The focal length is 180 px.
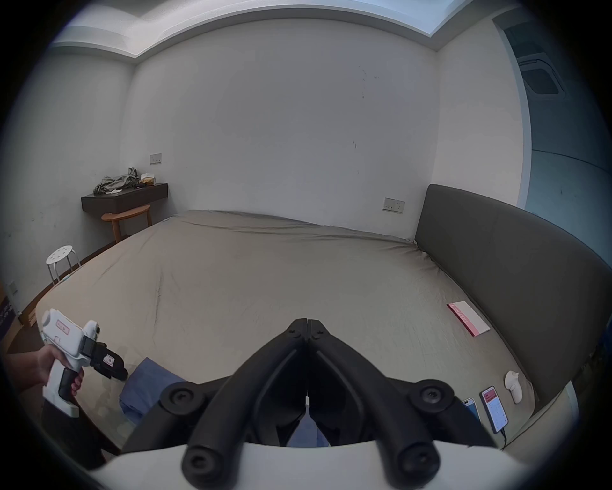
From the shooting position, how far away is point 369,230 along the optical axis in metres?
1.402

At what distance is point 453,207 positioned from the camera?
869 millimetres

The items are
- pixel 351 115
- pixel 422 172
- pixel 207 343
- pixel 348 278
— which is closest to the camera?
pixel 207 343

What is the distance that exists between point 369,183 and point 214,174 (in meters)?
1.233

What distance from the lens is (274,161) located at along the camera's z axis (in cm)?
123.5

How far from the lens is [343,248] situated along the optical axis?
3.396 ft

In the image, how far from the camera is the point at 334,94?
3.300 ft

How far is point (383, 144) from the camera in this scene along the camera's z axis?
1.130m

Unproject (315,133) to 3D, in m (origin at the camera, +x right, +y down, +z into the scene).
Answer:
(0.072, -0.802, 1.138)

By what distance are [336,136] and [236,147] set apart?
753mm

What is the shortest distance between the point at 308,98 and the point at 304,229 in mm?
975

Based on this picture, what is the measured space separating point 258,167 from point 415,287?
1.285 m

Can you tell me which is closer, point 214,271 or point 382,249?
point 214,271

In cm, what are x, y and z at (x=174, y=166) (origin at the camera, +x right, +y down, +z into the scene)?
(-119.6, -72.3, 126.7)

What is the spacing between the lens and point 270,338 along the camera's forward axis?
43.4 cm

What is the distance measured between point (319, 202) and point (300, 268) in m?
0.710

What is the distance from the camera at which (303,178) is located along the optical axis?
127.7 cm

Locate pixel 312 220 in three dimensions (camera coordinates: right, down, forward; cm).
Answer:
(5.1, -19.1, 140.0)

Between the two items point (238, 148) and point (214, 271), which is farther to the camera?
point (238, 148)

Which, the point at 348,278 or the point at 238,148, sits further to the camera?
the point at 238,148

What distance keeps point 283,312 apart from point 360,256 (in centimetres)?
59.3

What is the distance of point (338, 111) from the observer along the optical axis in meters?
1.060

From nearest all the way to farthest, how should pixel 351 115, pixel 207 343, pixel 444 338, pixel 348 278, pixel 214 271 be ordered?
pixel 207 343, pixel 444 338, pixel 214 271, pixel 348 278, pixel 351 115
